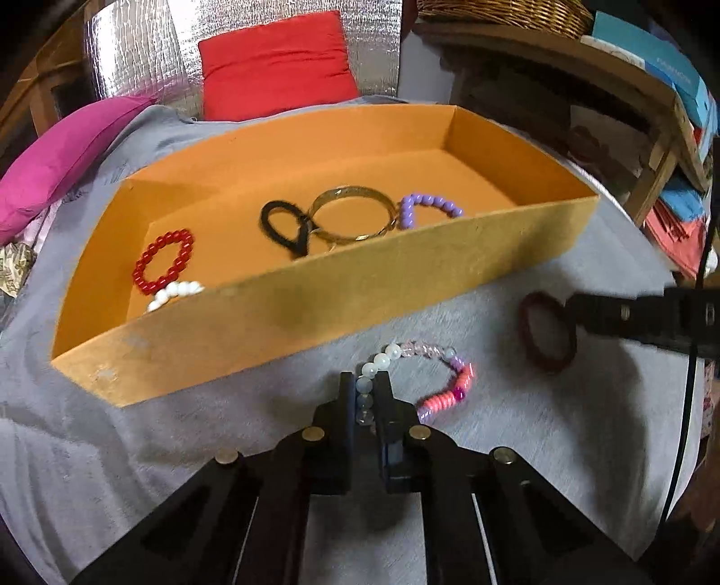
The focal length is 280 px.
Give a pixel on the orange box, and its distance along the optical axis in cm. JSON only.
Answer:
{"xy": [314, 310], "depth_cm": 11.6}

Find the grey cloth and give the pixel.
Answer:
[134, 450]

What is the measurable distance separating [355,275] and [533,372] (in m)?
0.112

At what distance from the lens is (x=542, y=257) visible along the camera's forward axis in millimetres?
170

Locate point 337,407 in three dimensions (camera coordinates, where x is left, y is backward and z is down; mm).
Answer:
(8, -97, 36)

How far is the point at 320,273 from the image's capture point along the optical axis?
0.100 metres

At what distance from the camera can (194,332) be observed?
9.7 centimetres

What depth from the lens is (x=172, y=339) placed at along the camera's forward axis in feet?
0.309

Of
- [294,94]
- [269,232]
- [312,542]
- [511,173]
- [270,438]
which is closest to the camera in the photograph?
[312,542]

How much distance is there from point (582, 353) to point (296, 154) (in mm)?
292

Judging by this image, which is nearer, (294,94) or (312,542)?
(312,542)

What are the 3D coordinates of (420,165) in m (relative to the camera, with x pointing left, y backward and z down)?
(-0.064, -0.258, -0.151)

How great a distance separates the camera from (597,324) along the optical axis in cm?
10.1

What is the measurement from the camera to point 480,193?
228mm

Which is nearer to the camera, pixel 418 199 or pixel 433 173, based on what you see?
pixel 418 199

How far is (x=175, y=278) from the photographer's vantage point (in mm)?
163

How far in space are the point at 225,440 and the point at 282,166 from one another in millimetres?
242

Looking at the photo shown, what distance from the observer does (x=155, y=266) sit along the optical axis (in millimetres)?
179

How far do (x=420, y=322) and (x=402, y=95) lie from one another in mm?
986
